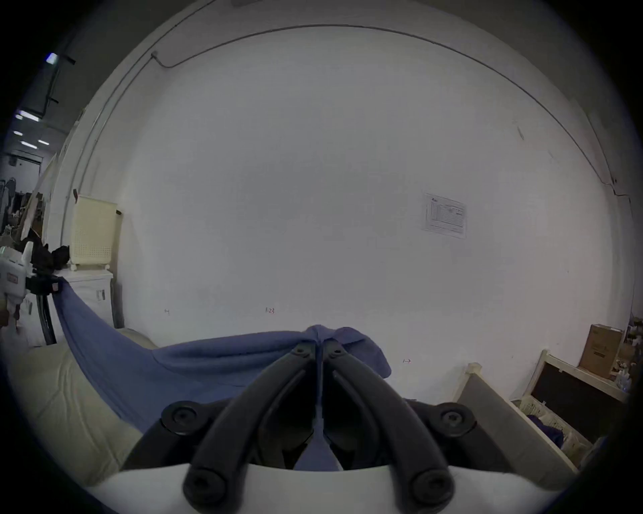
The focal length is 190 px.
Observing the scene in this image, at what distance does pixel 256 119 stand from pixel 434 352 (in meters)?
1.40

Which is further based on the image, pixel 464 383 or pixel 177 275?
pixel 177 275

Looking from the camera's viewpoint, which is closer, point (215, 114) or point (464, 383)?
point (464, 383)

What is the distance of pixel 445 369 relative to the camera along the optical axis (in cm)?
70.3

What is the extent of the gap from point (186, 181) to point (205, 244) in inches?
14.36

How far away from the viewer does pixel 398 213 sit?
0.73 meters

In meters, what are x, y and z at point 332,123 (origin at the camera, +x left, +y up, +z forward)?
(-0.047, 0.615, 0.735)

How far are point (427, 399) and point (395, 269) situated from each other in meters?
0.74

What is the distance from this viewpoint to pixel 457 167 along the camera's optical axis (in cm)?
72.1

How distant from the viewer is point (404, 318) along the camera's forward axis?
72.1 centimetres

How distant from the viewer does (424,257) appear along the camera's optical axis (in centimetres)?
72.2

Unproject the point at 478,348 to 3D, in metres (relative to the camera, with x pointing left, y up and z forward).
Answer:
(-0.828, -0.479, 0.700)

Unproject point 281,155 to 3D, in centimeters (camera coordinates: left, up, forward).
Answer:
(17.4, 44.3, 74.0)

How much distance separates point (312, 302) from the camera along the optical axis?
2.403 feet

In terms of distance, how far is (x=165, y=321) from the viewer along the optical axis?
749 millimetres

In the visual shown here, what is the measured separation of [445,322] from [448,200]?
554mm

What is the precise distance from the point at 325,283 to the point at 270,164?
55.6 centimetres

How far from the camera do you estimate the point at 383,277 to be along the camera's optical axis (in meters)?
0.73

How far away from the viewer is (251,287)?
739mm

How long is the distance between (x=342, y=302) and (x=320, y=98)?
3.208ft
